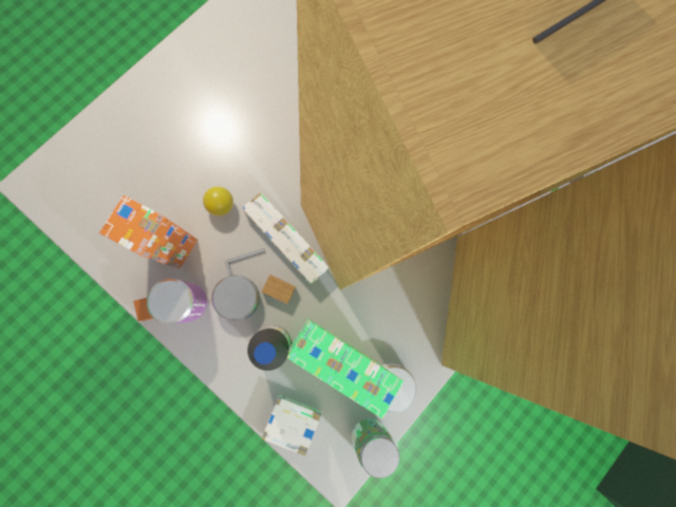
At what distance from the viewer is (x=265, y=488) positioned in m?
1.483

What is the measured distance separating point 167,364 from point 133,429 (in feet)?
0.810

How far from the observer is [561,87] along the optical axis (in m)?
0.224

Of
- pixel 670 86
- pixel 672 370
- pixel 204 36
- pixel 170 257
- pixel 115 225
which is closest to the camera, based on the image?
pixel 670 86

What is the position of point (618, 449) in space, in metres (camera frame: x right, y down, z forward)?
(1.098, 0.767, 1.610)

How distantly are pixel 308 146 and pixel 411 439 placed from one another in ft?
4.579

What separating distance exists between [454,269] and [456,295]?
2.36 inches

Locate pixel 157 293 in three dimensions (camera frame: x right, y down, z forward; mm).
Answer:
(-295, 65, 673)

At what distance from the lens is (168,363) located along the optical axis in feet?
4.963

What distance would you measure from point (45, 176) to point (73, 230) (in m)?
0.120

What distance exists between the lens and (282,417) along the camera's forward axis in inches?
29.22

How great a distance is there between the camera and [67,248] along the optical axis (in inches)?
30.56

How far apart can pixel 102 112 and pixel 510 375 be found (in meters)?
0.868

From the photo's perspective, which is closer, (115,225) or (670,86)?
(670,86)

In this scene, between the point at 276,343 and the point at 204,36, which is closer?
the point at 276,343

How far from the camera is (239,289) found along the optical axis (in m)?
0.758

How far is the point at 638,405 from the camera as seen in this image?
338 millimetres

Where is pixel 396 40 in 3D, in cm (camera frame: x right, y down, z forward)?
(3.1, -11.3, 21.9)

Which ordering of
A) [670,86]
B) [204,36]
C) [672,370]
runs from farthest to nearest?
[204,36] > [672,370] > [670,86]

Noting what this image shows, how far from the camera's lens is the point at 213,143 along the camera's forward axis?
0.828m

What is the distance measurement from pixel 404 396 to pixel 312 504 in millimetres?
999

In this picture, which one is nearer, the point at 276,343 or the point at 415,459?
the point at 276,343

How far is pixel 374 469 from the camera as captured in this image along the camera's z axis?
663 millimetres
